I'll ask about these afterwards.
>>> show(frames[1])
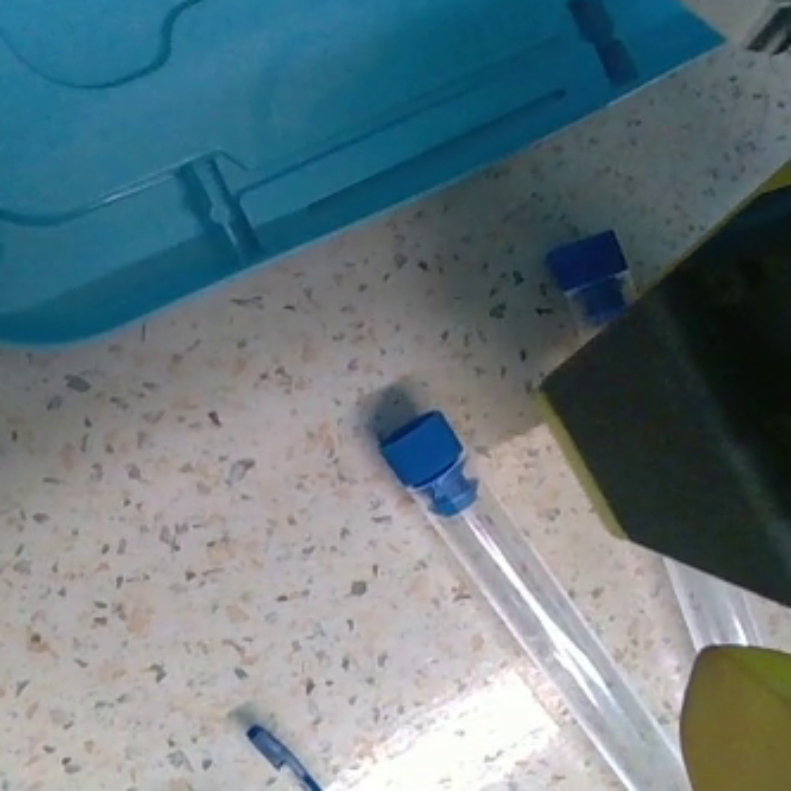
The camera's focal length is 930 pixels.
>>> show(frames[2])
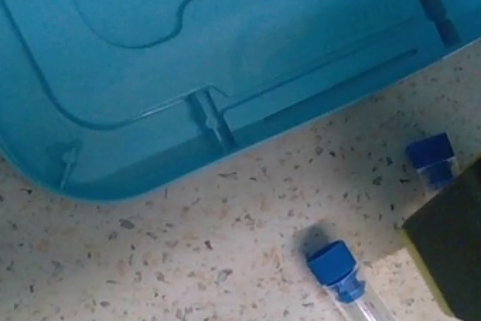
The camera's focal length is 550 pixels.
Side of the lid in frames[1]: left.
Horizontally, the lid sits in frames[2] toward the left.
